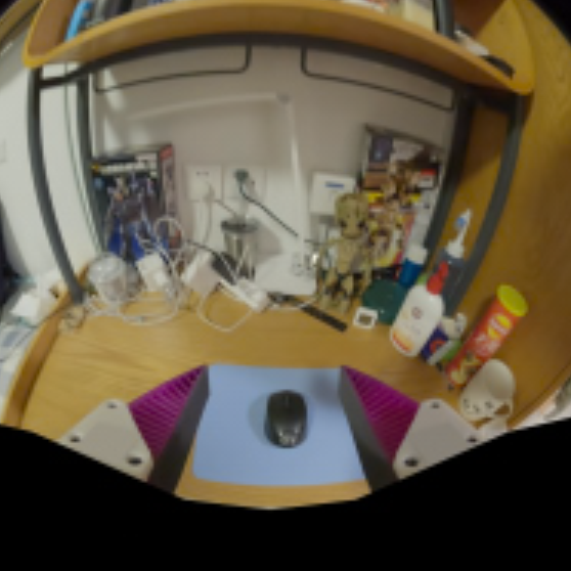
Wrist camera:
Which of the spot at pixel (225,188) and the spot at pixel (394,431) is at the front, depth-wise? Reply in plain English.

In this photo, of the spot at pixel (225,188) and the spot at pixel (394,431), the one closer to the camera is the spot at pixel (394,431).

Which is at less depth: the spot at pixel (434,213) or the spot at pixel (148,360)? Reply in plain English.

Measured from the camera, the closer of the spot at pixel (434,213) and the spot at pixel (148,360) is the spot at pixel (148,360).

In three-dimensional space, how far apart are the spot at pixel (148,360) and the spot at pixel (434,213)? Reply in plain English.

The vector from the spot at pixel (148,360) to the spot at pixel (434,213) has a length of 70.5cm.

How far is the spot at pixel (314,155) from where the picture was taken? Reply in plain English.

The spot at pixel (314,155) sits 53.3cm from the camera.

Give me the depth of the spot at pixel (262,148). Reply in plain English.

The z-distance from the camera to the spot at pixel (262,148) is 52.2cm.

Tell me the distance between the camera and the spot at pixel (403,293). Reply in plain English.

Looking through the camera, the spot at pixel (403,293) is about 59.2cm away.

